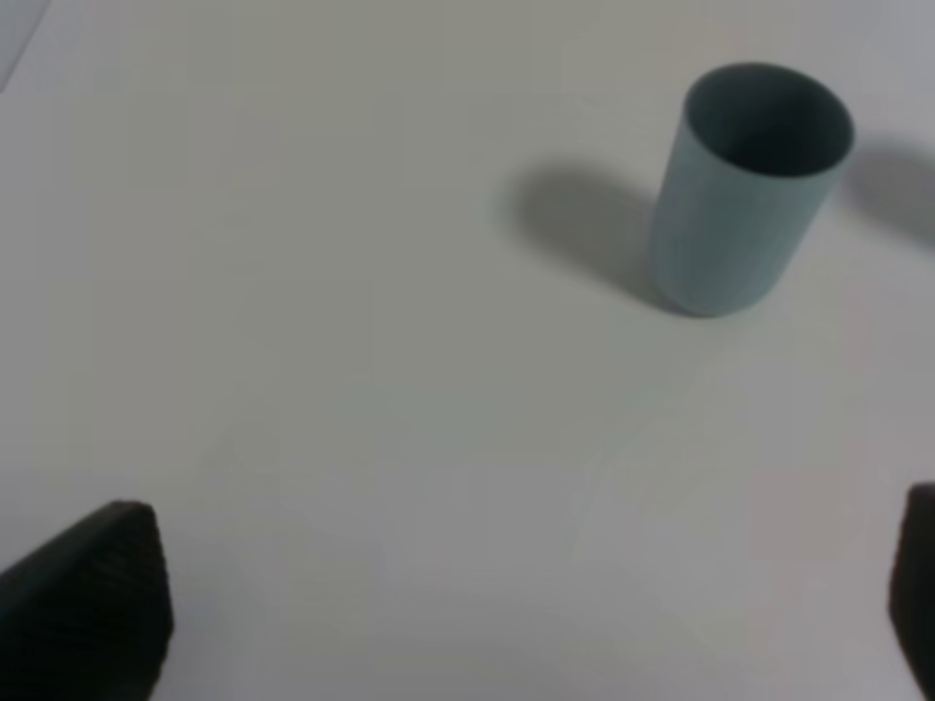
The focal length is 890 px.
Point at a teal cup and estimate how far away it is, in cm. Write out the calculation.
Location: (764, 139)
Edge pixels: (716, 314), (784, 67)
Apparent span = sqrt((784 - 716)^2 + (314 - 67)^2) = 256 px
Actual span ≈ 10.1 cm
Depth = focal length * actual span / apparent span = 890 * 10.1 / 256 = 35.1 cm
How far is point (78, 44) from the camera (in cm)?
48.1
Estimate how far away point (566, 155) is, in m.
0.44
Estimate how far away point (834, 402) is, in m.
0.36
